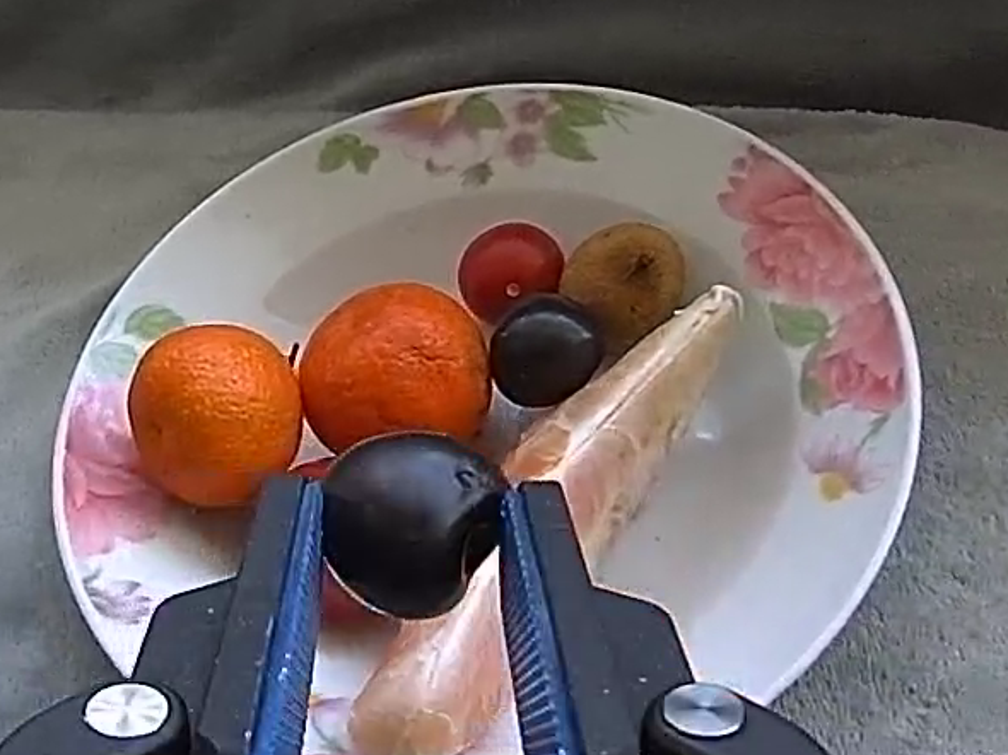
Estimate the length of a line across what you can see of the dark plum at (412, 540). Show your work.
True size ≈ 2.3 cm
Edge pixels: (412, 434), (412, 620)
Apparent size = 620 − 434 = 186 px
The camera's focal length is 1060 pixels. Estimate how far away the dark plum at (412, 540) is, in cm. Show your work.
Distance from the camera = focal length × true size / apparent size = 1060 × 2.3 / 186 = 13.1 cm
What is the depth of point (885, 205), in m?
0.251
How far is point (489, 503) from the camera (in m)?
0.122
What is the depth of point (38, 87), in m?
0.406
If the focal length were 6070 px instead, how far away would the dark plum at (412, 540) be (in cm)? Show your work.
Distance from the camera = focal length × true size / apparent size = 6070 × 2.3 / 186 = 75.1 cm
